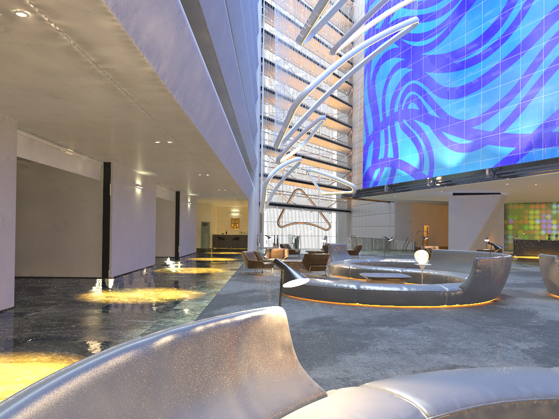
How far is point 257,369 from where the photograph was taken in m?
2.87

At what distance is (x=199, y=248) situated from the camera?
36.9 meters

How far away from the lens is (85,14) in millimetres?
4458

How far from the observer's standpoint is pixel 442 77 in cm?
3051

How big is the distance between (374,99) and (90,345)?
118 ft

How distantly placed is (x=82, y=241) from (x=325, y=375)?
1132 cm

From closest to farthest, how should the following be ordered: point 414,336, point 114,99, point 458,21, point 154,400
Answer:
point 154,400, point 414,336, point 114,99, point 458,21

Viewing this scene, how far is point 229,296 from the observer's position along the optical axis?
10.7 meters

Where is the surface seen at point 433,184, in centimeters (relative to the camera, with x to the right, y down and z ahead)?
(911, -249, 2869)

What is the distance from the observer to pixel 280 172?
1807 inches

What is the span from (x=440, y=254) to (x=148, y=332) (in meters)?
9.41

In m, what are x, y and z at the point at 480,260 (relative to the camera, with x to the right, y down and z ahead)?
(3.99, 0.69, 9.61)

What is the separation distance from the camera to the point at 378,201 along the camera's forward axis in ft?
147

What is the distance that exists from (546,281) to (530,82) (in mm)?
16131

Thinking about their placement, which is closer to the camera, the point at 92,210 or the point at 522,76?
the point at 92,210

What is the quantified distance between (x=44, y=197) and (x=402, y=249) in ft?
107

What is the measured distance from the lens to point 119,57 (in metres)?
5.56

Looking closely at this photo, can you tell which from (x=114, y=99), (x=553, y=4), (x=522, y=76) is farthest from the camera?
(x=522, y=76)

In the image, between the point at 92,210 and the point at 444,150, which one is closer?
the point at 92,210

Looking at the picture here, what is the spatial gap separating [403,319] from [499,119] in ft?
70.3

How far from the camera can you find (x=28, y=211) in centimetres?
1428

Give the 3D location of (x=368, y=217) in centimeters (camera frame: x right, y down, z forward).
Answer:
(968, -88, 5245)
